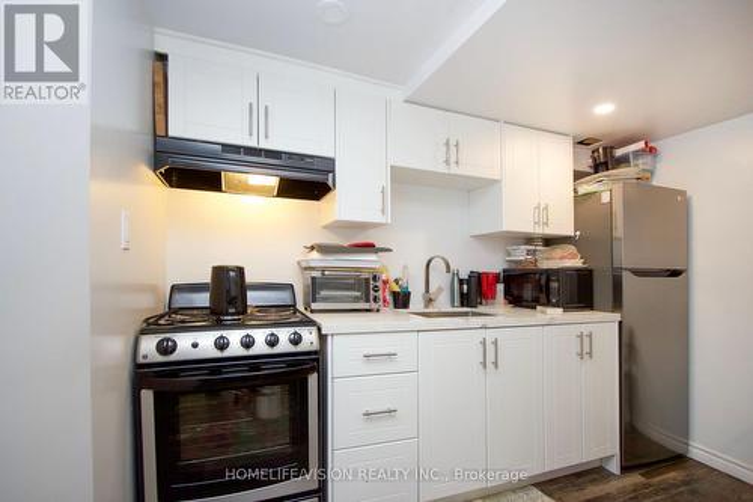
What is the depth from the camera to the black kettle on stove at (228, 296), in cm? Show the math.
Opposite edges: (228, 265), (228, 321)
Physical size parallel to the image plane ~ 25.5 cm
Apparent size = 321 - 265 = 56 px
Focal length ~ 320 px
Distance = focal length * physical size / apparent size = 320 * 25.5 / 56 = 145.7 cm
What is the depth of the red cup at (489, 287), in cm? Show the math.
Opposite edges: (489, 271), (489, 303)
Physical size parallel to the image plane ~ 23.8 cm
Apparent size = 303 - 271 = 32 px
Distance = focal length * physical size / apparent size = 320 * 23.8 / 32 = 238.0 cm
